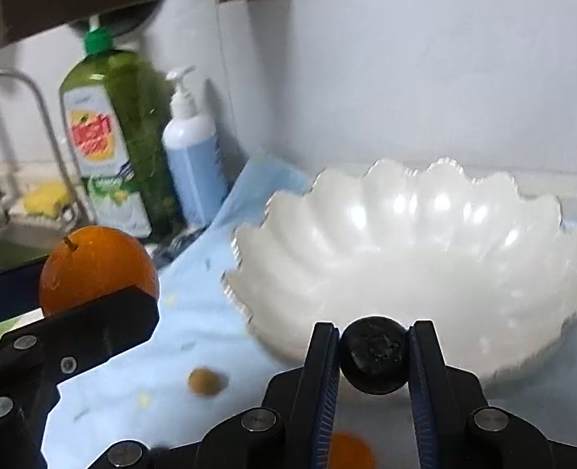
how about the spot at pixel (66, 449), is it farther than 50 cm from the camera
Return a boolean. False
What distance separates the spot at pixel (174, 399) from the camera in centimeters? 31.9 cm
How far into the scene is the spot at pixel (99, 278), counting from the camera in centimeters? 13.6 cm
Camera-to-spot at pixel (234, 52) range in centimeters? 46.1 cm
